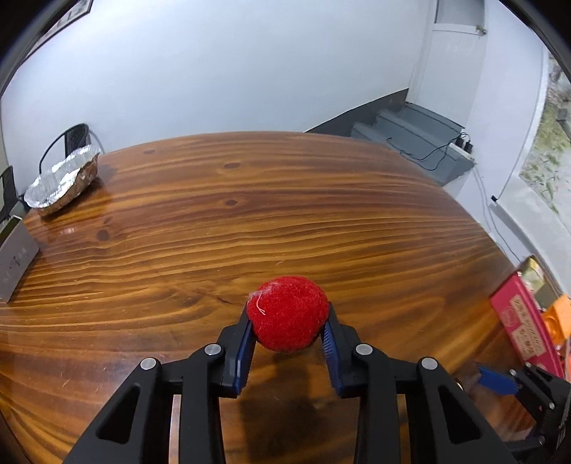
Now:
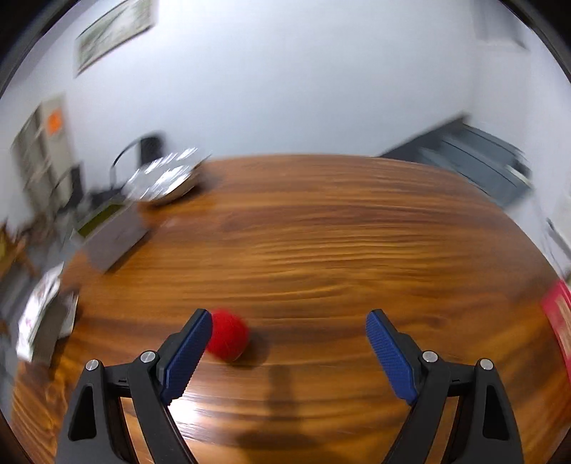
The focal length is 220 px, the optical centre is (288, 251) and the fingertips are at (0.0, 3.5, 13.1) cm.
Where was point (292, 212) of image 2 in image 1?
[171, 207]
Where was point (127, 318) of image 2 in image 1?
[23, 352]
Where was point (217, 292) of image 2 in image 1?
[90, 317]
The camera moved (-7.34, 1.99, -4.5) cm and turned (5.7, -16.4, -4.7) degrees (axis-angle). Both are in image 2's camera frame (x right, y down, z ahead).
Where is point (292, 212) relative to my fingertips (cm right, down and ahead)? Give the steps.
In image 1: (171, 207)
Lens distortion: too large to triangulate
Estimated depth ≈ 32.9 cm
Right of the camera = (x − centre x) × depth ÷ focal length = (292 − 288) × 32.9 ÷ 220 = 0.6 cm
Down from the camera = (y − centre y) × depth ÷ focal length = (212 − 251) × 32.9 ÷ 220 = -5.8 cm
Offset = (right, down, depth) − fingertips = (0.6, -5.8, 32.9) − (0.0, 3.5, 13.1) = (0.6, -9.3, 19.8) cm
Between the fingers? no
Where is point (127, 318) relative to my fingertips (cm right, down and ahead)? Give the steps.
In image 1: (23, 352)
Lens distortion: too large to triangulate
Estimated depth ≈ 18.4 cm
Right of the camera ≈ -17.6 cm
Down from the camera ≈ 7.3 cm
Offset = (right, down, depth) − fingertips = (-17.6, 7.3, 18.4) − (0.0, 3.5, 13.1) = (-17.6, 3.8, 5.3) cm
Between the fingers? no
